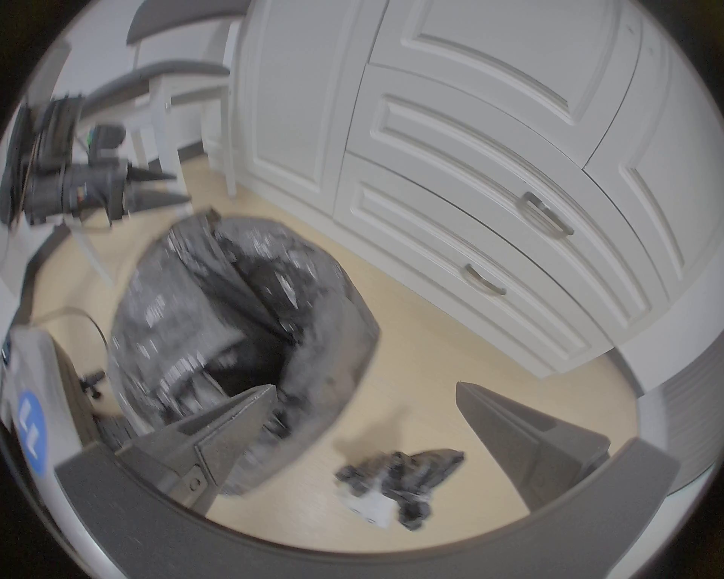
The spot at pixel 479,239 has a depth from the camera of 34 centimetres.
The camera is separated from the spot at pixel 453,146 by 26 centimetres.
Taking depth into account, the spot at pixel 408,227 and the spot at pixel 421,288 are 18 centimetres apart.
